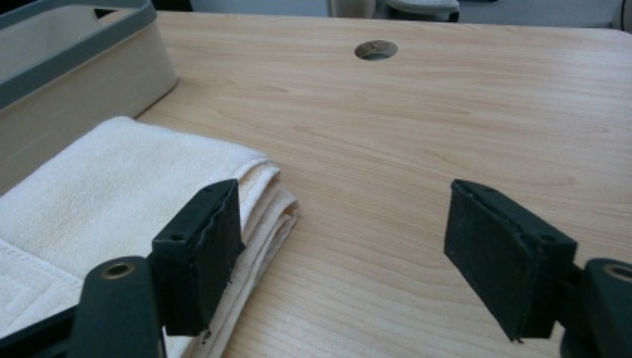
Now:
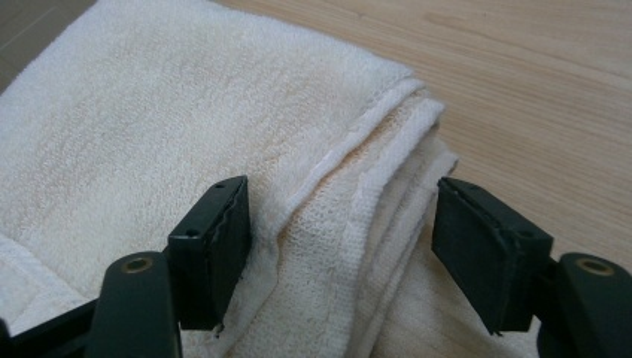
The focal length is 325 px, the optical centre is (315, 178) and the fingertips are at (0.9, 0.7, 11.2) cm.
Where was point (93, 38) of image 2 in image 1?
[94, 146]
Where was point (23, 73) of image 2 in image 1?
[46, 164]
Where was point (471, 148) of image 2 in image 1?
[313, 197]
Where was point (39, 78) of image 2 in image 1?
[58, 166]
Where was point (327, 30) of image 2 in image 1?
[234, 137]
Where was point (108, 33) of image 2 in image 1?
[103, 144]
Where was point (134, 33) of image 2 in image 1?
[120, 143]
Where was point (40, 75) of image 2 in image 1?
[59, 165]
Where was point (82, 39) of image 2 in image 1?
[87, 146]
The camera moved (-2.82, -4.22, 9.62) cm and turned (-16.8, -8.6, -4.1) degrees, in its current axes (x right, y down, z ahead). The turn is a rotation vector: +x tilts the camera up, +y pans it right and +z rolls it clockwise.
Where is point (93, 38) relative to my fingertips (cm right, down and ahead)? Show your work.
Match in image 1: (94, 146)
Lens distortion: small
With the camera's turn undone = (94, 146) rotated by (16.8, 8.6, 4.1) degrees = (152, 37)
Disparity in x = 152 - 93 = 59 px
Pixels from centre = 152 - 315 = -163 px
Depth = (focal length * move right - pixels from centre * move ahead) / disparity = (325 * (-2.82) - (-163) * 9.62) / 59 = (-916.5 - (-1568.06)) / 59 = 651.56 / 59 = 11.0 cm
Right of the camera ~ -7.6 cm
Down from the camera ~ -4.9 cm
Offset = (right, down, depth) - fingertips = (-7.6, -4.9, 11.0) - (0.9, 0.7, 11.2) = (-8.5, -5.6, -0.2) cm
Between the fingers? no
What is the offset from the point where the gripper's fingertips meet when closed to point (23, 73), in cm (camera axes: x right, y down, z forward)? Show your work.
Match in image 1: (46, 164)
Lens distortion: small
With the camera's turn undone = (46, 164) rotated by (16.8, 8.6, 4.1) degrees = (111, 54)
Disparity in x = 111 - 23 = 88 px
Pixels from centre = 111 - 315 = -204 px
Depth = (focal length * move right - pixels from centre * move ahead) / disparity = (325 * (-2.82) - (-204) * 9.62) / 88 = (-916.5 - (-1962.48)) / 88 = 1045.98 / 88 = 11.9 cm
Right of the camera = (x - centre x) * depth / focal length = (23 - 315) * 11.9 / 325 = -10.7 cm
Down from the camera = (y - centre y) * depth / focal length = (73 - 178) * 11.9 / 325 = -3.8 cm
Offset = (right, down, depth) - fingertips = (-10.7, -3.8, 11.9) - (0.9, 0.7, 11.2) = (-11.6, -4.5, 0.7) cm
Between the fingers? no
